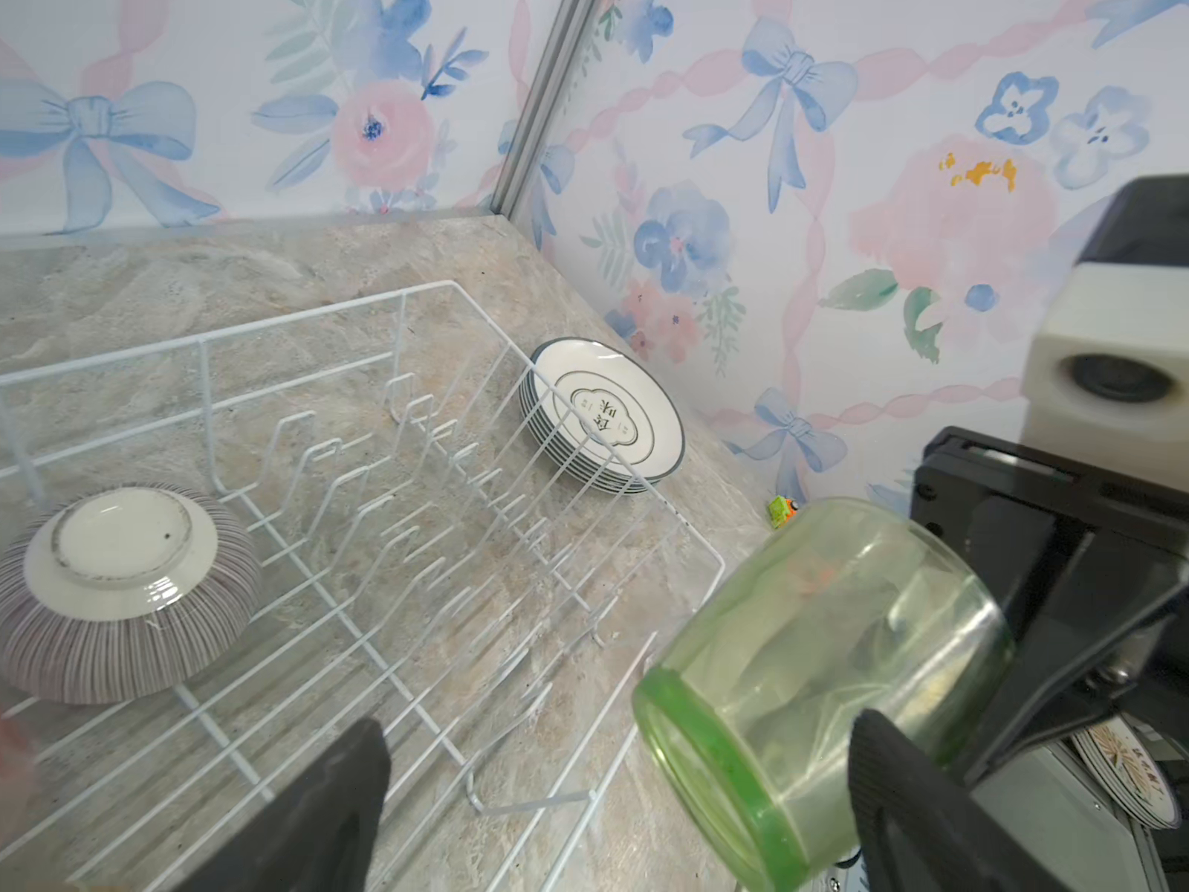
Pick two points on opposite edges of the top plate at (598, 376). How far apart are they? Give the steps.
True size ~ 20.2 cm
Edge pixels: (536, 351), (679, 463)
Size in the image = sqrt((679 - 536)**2 + (463 - 351)**2) = 182 px
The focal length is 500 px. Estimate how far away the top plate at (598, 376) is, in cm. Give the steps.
Depth = focal length * true size / size in the image = 500 * 20.2 / 182 = 55.5 cm
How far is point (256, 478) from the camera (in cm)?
37.0
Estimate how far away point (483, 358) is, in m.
0.577
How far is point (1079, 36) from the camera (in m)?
0.461
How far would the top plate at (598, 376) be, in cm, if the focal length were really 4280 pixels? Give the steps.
Depth = focal length * true size / size in the image = 4280 * 20.2 / 182 = 475.0 cm
